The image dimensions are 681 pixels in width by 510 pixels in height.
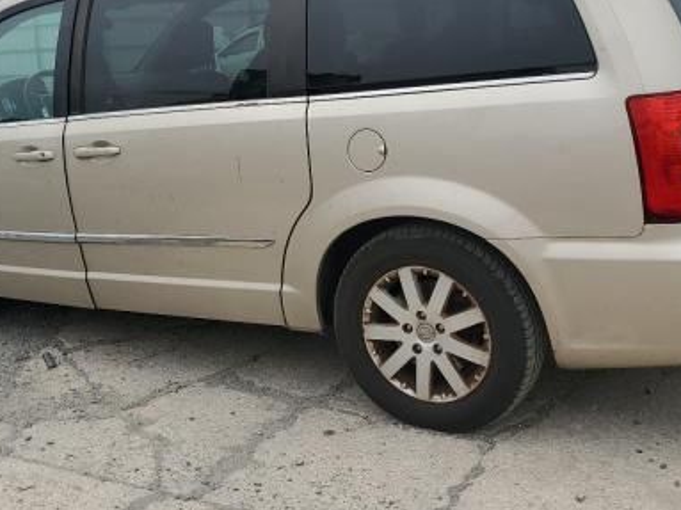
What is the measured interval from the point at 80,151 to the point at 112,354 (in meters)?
1.04

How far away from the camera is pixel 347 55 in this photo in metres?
3.20

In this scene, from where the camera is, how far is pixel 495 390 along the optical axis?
10.3 ft

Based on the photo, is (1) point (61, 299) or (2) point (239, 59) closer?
(2) point (239, 59)

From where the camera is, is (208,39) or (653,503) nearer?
(653,503)

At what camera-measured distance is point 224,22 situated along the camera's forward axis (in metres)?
3.51

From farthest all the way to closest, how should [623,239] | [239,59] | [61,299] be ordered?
[61,299], [239,59], [623,239]

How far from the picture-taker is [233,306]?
3.69 m

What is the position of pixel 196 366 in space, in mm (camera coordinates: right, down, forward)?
(-638, 494, 4133)

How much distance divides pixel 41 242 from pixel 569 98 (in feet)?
8.13

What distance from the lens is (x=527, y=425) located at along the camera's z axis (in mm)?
3386

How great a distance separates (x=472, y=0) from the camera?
298 centimetres

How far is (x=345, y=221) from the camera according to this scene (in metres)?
3.23

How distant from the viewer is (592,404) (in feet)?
11.5

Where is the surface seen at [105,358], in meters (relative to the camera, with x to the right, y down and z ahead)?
(-1.08, 0.47, 4.30)

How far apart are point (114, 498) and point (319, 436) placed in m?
0.76

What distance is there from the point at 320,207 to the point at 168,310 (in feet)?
3.29

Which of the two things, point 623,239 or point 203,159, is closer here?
point 623,239

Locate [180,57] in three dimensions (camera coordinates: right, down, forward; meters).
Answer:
(-0.63, -0.78, 3.60)

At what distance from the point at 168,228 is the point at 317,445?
3.43 feet

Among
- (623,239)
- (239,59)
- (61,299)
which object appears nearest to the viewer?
(623,239)

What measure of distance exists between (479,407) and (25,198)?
2214mm

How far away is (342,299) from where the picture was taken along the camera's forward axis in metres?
3.35
